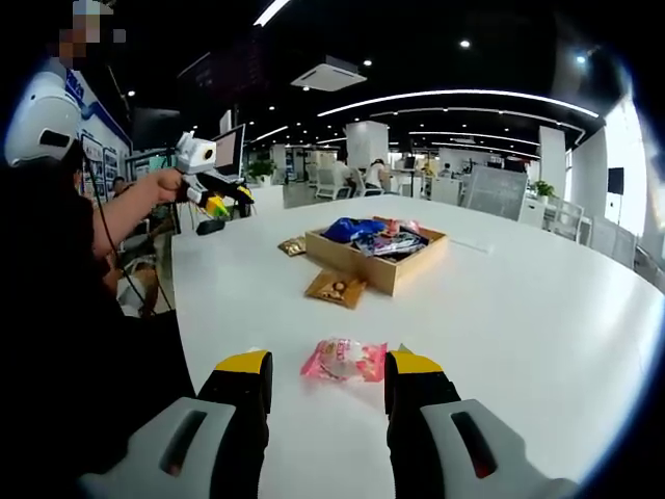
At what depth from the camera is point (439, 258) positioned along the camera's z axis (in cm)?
37.0

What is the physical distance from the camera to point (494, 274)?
1.025 feet

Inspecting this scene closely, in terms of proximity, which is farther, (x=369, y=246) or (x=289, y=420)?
(x=369, y=246)

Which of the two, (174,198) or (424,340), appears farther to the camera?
(174,198)

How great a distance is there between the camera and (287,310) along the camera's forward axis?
261 mm

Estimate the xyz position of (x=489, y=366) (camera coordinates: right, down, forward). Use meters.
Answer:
(0.157, 0.111, 0.148)

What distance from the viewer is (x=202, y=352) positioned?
0.184 metres

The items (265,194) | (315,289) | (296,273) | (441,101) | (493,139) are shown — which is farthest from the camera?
(493,139)

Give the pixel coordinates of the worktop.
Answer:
[540,312]

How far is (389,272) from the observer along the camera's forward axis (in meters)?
0.276

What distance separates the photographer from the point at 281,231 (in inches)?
23.15

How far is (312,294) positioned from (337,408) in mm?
164

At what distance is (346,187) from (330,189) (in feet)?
0.874

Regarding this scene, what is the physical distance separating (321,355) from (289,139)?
5937 mm

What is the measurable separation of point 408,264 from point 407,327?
0.320 ft

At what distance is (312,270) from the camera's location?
362mm

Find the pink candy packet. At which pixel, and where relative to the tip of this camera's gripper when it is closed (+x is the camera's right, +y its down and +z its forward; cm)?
(344, 359), offset (0.1, 2.9, 3.2)

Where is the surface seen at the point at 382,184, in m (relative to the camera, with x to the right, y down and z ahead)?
(0.834, -1.064, 3.196)

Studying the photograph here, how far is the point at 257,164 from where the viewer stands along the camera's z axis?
2.114 m
